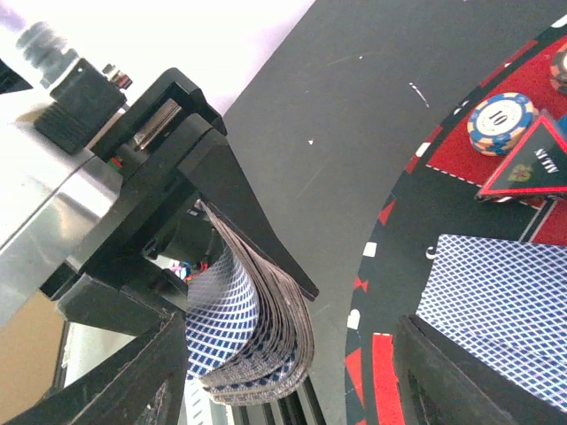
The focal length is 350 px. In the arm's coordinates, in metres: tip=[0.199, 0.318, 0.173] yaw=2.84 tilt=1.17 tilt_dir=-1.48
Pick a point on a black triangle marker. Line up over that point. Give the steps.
Black triangle marker: at (532, 172)
Where the gripper would land: (483, 385)
Offset right in the picture ~ 0.066 m
Offset up in the picture ~ 0.113 m
Picture right, in the arm's axes = (cos(yaw), sin(yaw)) = (cos(2.84), sin(2.84)) = (-0.955, 0.297)
Picture up, in the arm's axes = (-sin(yaw), cos(yaw)) = (-0.297, -0.955)
Move = offset right * picture right + offset up * picture up = 0.066 * (-0.955, 0.297) + 0.113 * (-0.297, -0.955) = (-0.097, -0.088) m
Goal = tip + move = (0.199, 0.318) + (-0.097, -0.088) = (0.102, 0.230) m
Length of the move = sqrt((-0.097)**2 + (-0.088)**2) = 0.131 m
Lined up to begin with (within 0.02 m)? 0.131 >= 0.02, so no
